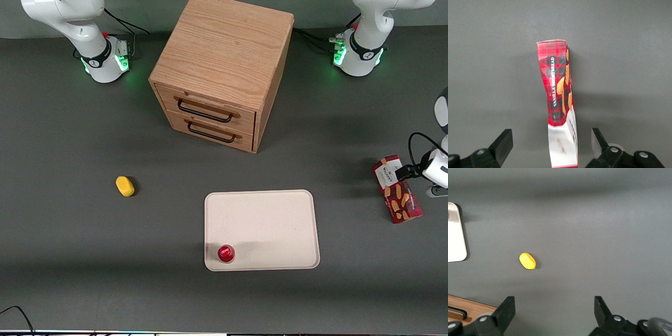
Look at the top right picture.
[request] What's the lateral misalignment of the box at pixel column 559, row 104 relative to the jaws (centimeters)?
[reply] right: 1.0
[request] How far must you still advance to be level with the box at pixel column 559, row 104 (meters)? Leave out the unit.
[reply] 0.033
